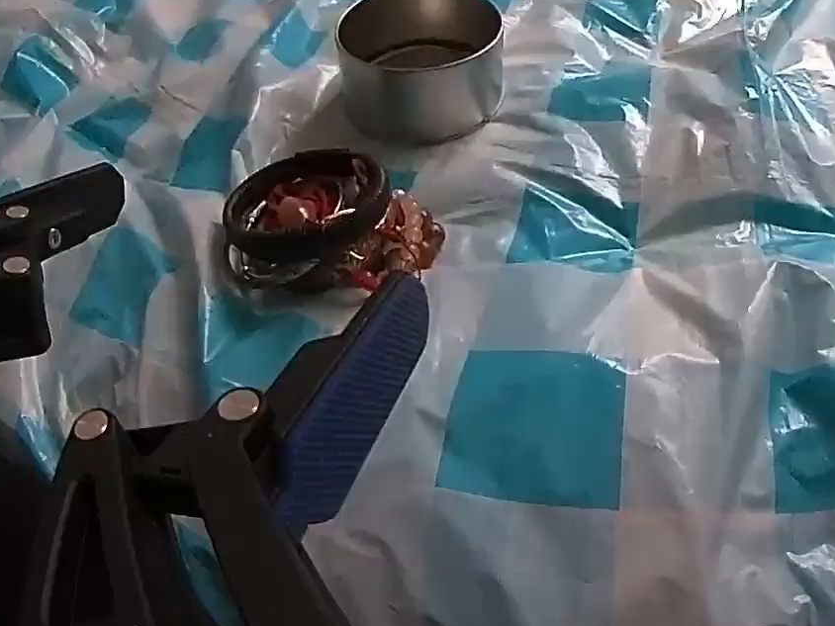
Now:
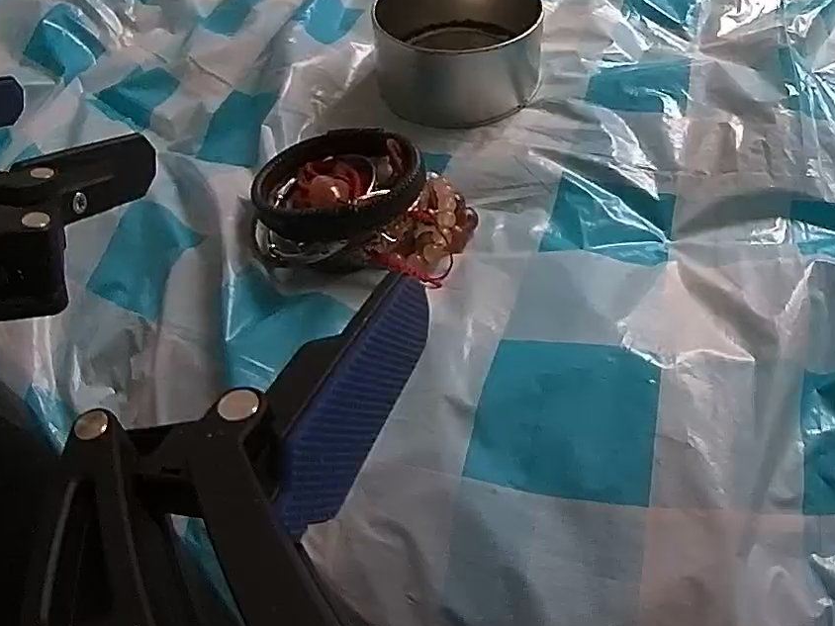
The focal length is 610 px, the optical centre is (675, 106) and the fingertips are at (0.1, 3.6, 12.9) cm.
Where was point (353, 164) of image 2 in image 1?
[321, 185]
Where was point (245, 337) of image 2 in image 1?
[223, 359]
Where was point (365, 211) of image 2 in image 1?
[332, 230]
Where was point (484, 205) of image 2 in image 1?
[450, 220]
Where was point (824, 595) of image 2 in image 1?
[801, 592]
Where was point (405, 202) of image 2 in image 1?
[371, 220]
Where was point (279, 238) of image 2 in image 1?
[252, 260]
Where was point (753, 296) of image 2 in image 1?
[717, 299]
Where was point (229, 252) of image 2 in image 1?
[204, 276]
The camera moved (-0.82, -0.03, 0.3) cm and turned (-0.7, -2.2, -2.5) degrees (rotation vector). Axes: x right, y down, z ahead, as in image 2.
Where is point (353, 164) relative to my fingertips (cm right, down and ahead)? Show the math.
Match in image 1: (321, 185)
Lens distortion: too large to triangulate
Estimated depth ≈ 24.1 cm
Right of the camera ≈ -14.2 cm
Down from the camera ≈ 2.6 cm
Offset = (right, down, depth) - fingertips = (-14.2, 2.6, 24.1) - (0.1, 3.6, 12.9) = (-14.3, -1.0, 11.2) cm
Between the fingers? no
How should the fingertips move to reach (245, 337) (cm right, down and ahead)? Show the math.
Match in image 1: (223, 359)
Lens distortion: too large to triangulate
Estimated depth ≈ 16.4 cm
Right of the camera ≈ -15.2 cm
Down from the camera ≈ 8.2 cm
Offset = (right, down, depth) - fingertips = (-15.2, 8.2, 16.4) - (0.1, 3.6, 12.9) = (-15.3, 4.6, 3.5) cm
Between the fingers? no
